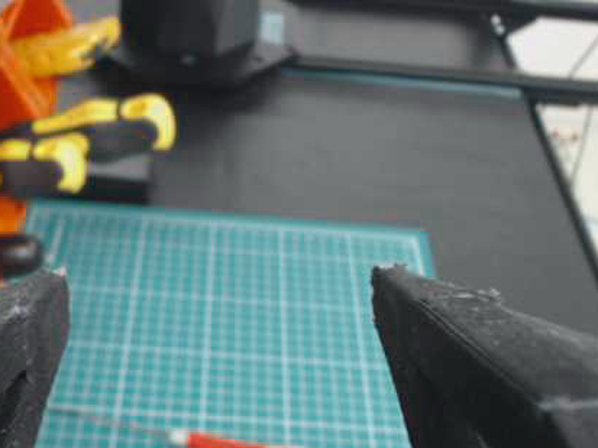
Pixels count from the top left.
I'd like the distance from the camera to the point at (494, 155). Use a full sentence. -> Relative to the camera, the point at (494, 155) sits at a depth of 83.3 cm.
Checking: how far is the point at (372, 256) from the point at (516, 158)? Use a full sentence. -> The distance separating the point at (372, 256) and the point at (516, 158) is roughly 22.7 cm.
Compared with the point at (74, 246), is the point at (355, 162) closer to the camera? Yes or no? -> No
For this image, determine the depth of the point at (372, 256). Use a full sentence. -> The camera's distance to the point at (372, 256) comes out to 67.5 cm.
